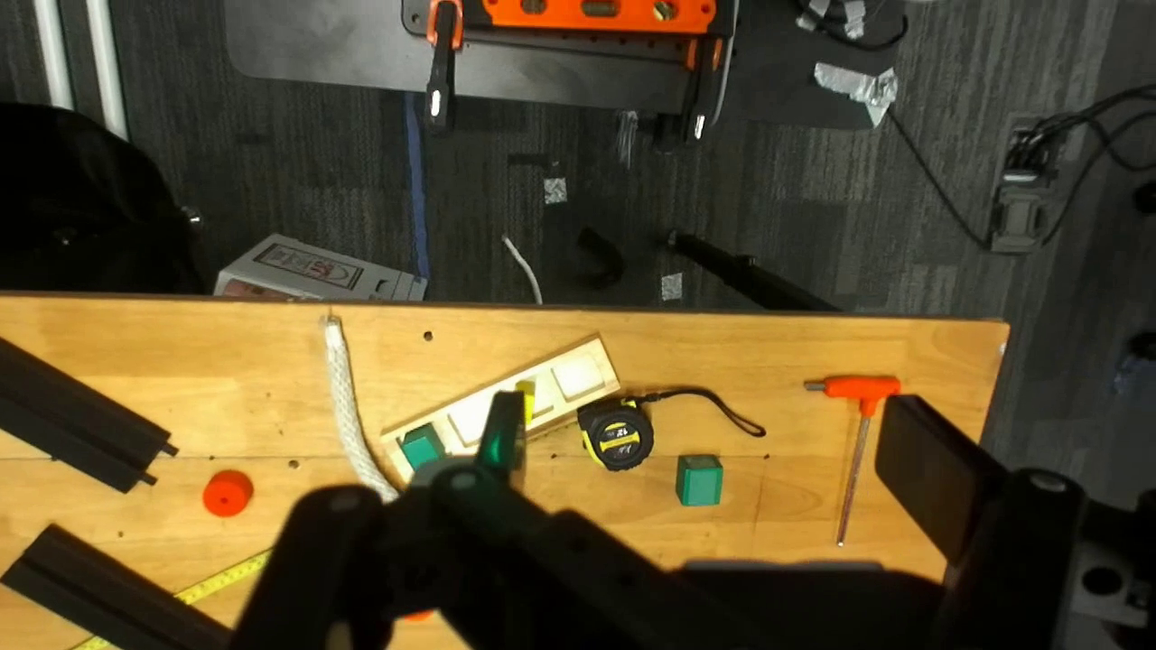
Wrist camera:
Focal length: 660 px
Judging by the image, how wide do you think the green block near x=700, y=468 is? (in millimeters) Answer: About 43 millimeters.
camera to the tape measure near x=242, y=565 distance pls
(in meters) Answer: About 0.629 meters.
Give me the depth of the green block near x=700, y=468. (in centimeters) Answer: About 63.0 centimeters.
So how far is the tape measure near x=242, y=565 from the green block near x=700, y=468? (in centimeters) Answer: About 44.4 centimeters.
